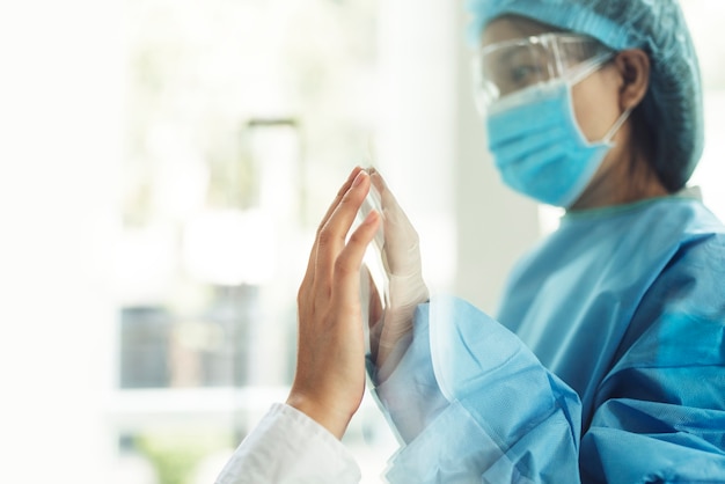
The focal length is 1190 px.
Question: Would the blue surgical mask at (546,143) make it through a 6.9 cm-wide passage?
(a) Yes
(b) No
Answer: b

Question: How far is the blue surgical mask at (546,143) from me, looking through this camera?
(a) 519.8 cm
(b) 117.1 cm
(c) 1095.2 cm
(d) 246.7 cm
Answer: b

